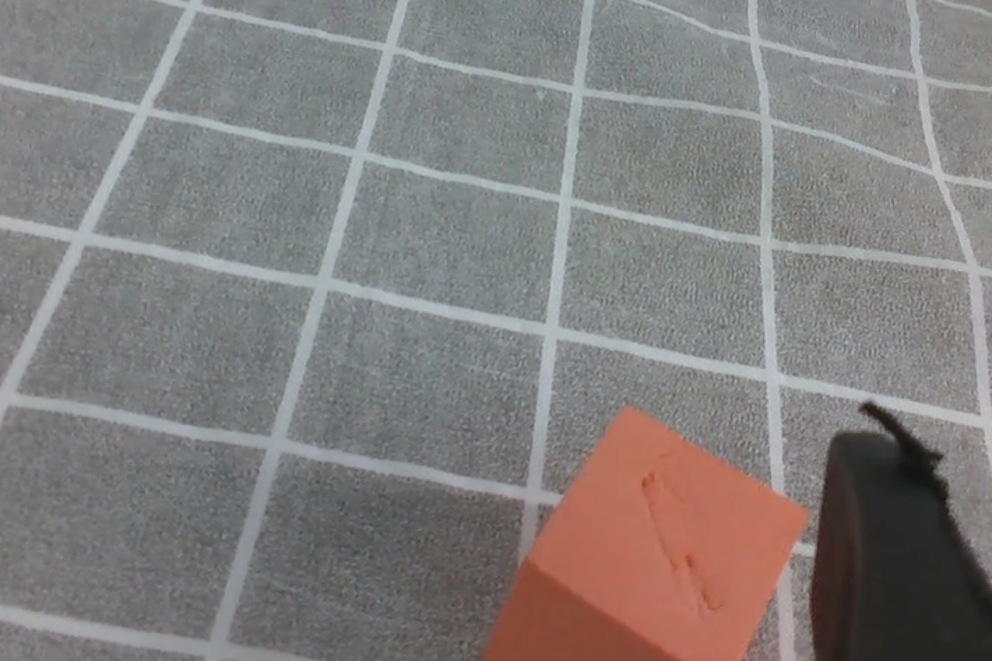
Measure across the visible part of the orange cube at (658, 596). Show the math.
Real size ≈ 3.4 cm
Opposite edges: (541, 529), (748, 648)
Size in the image = sqrt((748 - 541)^2 + (648 - 529)^2) = 239 px
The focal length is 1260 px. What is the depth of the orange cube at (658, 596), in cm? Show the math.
Distance from the camera = focal length * real size / size in the image = 1260 * 3.4 / 239 = 17.9 cm
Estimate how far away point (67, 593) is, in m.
0.20
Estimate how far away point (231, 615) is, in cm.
20.3
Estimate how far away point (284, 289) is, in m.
0.25
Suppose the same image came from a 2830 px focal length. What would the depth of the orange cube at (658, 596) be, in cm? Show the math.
Distance from the camera = focal length * real size / size in the image = 2830 * 3.4 / 239 = 40.3 cm
